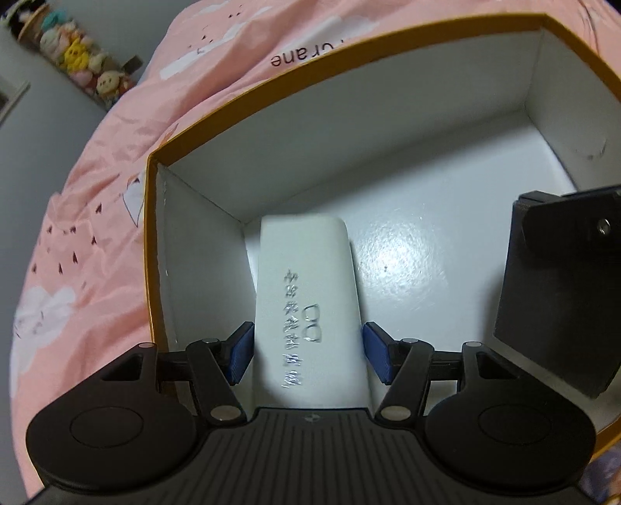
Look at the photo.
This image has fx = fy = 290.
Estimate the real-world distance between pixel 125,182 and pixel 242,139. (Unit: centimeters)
Roughly 21.0 cm.

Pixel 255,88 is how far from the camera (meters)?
About 0.133 m.

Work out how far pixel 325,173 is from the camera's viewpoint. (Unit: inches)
That's 8.2 in.

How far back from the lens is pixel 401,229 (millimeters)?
Roughly 188 mm from the viewpoint.

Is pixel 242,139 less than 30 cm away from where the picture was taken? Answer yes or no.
yes

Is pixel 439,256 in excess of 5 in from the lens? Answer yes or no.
yes

